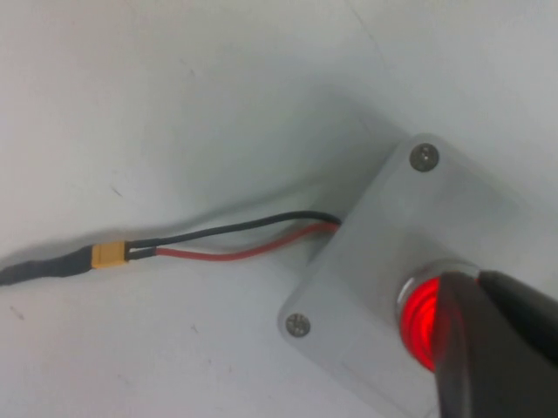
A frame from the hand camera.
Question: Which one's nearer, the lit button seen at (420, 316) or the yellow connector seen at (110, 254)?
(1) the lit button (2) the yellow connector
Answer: 1

